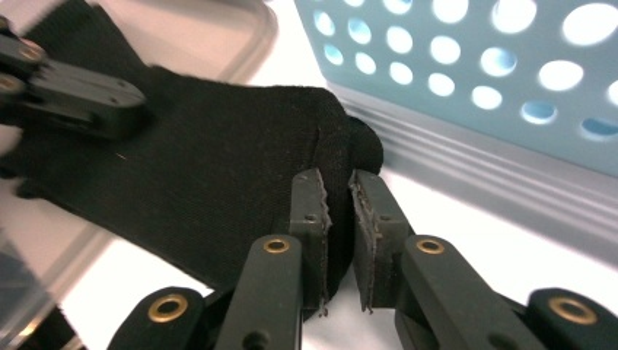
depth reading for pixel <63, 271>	0.140 metres
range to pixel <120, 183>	0.131 metres
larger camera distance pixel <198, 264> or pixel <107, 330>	pixel <107, 330>
